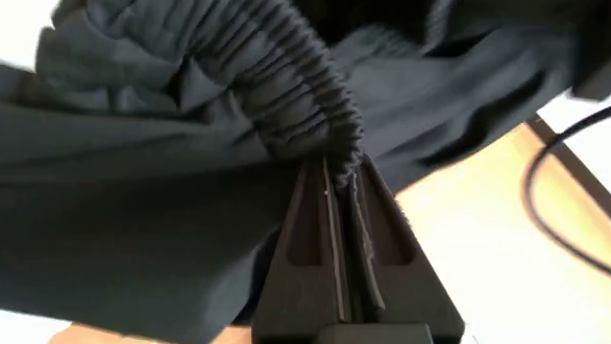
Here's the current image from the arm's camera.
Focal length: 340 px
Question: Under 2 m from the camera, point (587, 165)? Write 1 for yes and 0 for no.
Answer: 1

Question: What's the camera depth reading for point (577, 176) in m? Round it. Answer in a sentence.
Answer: The distance from the camera to point (577, 176) is 1.3 m.

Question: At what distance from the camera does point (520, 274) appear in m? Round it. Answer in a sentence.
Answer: The image puts point (520, 274) at a depth of 1.2 m.

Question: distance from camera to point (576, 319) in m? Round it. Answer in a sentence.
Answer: Relative to the camera, point (576, 319) sits at a depth of 1.2 m.

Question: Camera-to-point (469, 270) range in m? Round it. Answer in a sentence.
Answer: From the lens, point (469, 270) is about 1.2 m away.

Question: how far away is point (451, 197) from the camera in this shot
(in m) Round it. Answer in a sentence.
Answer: Relative to the camera, point (451, 197) sits at a depth of 1.3 m.

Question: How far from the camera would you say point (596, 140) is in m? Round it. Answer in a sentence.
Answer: From the viewpoint of this photo, point (596, 140) is 1.2 m away.

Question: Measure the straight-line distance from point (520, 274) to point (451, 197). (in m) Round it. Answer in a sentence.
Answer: Measured point to point, point (520, 274) and point (451, 197) are 0.4 m apart.

